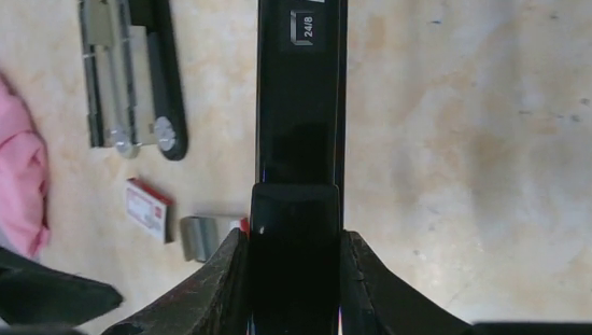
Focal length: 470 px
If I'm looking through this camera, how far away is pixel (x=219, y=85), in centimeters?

It's about 34.8 centimeters away.

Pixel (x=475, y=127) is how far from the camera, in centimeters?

Its depth is about 21.8 centimeters.

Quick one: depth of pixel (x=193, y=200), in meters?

Maybe 0.399 meters.

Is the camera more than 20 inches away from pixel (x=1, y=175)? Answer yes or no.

yes

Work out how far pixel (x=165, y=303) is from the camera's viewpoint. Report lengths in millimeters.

Pixel (x=165, y=303) sits about 88 millimeters away.

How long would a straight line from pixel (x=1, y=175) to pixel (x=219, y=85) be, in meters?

It comes to 0.427 meters.

